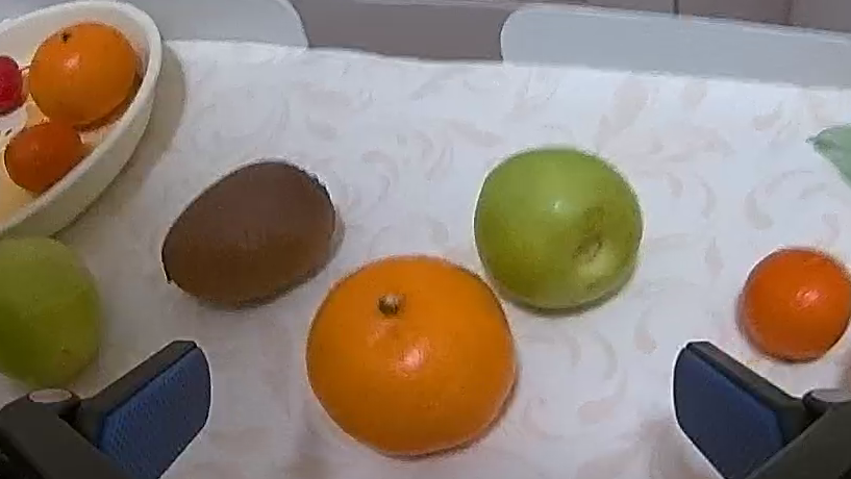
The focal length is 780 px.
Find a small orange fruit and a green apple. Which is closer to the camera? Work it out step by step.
Small orange fruit: at (411, 361), depth ≈ 20.2 cm
Green apple: at (556, 225), depth ≈ 22.9 cm
Comparison: 20.2 < 22.9
Closer: small orange fruit
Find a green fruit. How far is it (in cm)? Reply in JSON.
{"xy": [29, 291], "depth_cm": 24.4}
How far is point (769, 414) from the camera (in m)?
0.097
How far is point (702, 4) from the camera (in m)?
1.236
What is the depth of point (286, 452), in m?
0.233
